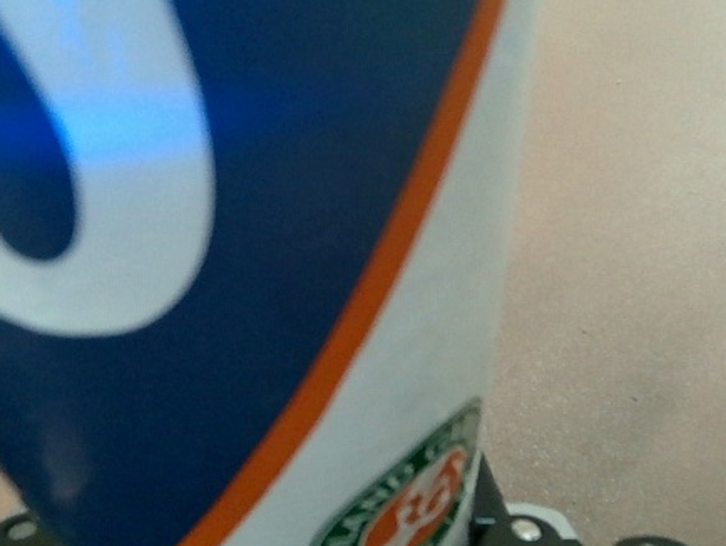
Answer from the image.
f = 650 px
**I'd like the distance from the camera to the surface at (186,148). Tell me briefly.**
The surface at (186,148) sits 5.9 cm from the camera.

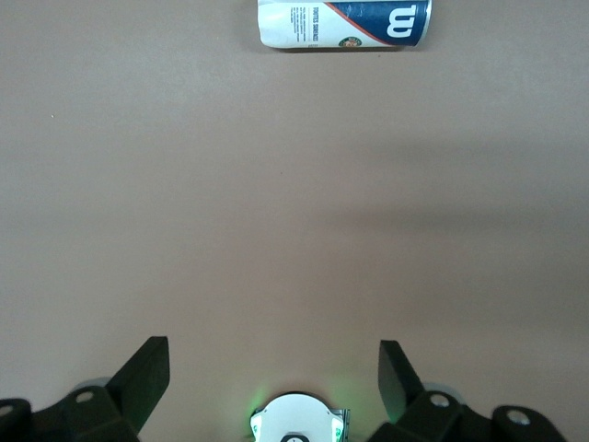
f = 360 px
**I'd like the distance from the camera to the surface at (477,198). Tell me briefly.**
The surface at (477,198) sits 57.3 cm from the camera.

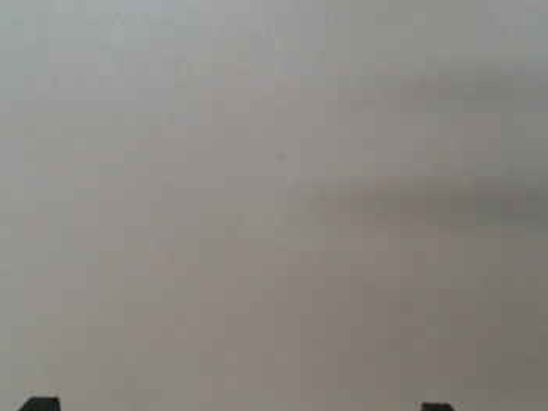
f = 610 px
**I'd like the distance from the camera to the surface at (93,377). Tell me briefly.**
The surface at (93,377) sits 66.2 cm from the camera.

